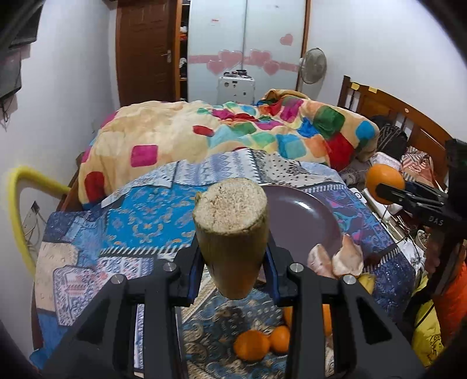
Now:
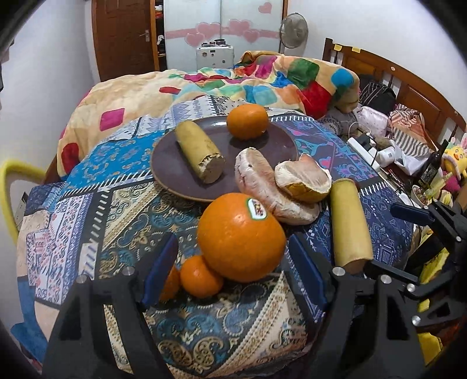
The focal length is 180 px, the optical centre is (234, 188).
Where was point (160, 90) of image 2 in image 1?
[194, 131]
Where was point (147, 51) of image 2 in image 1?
[168, 72]
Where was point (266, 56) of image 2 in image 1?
[292, 98]
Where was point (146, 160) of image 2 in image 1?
hidden
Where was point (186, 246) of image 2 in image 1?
[264, 317]
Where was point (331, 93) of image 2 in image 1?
[354, 146]
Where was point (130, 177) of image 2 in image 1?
hidden
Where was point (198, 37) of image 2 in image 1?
[220, 65]
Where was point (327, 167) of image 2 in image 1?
[358, 242]
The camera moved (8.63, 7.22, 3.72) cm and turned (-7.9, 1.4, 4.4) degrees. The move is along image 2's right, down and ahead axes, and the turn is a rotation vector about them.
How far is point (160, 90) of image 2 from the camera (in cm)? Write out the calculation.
Match in image 1: (194, 131)
Lens distortion: too large to triangulate
Estimated depth ≈ 52.3 cm
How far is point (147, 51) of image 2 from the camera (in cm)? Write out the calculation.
Match in image 1: (168, 72)
Lens distortion: too large to triangulate
Estimated depth ≈ 166.8 cm
